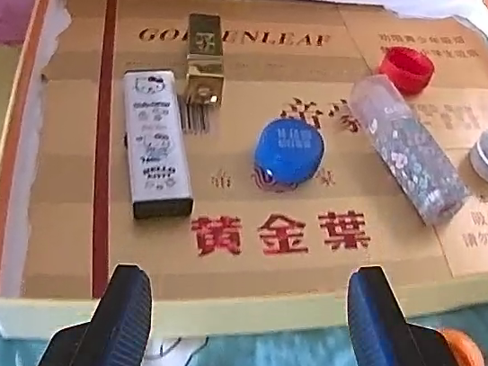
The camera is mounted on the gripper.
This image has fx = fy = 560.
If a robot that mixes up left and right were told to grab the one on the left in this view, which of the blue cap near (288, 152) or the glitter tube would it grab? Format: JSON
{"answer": "the glitter tube"}
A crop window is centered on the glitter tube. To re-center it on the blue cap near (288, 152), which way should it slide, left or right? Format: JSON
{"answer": "left"}
